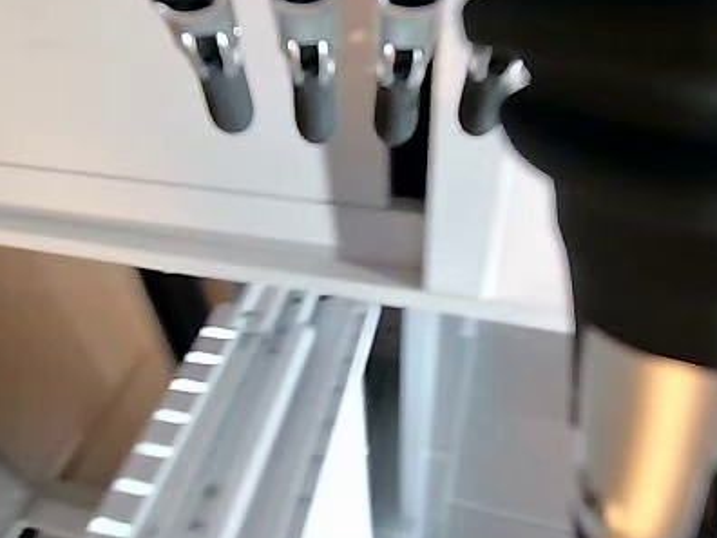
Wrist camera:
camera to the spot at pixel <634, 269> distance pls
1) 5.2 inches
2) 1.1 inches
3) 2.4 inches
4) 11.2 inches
3) 2.4 inches
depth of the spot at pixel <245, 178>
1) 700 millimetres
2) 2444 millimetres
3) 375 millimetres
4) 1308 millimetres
3) 375 millimetres
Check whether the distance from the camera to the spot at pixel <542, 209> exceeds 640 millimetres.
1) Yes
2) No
2) No
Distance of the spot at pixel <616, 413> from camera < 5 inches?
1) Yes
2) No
1) Yes
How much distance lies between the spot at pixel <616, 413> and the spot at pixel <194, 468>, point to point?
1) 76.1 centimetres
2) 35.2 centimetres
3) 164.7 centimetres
2) 35.2 centimetres
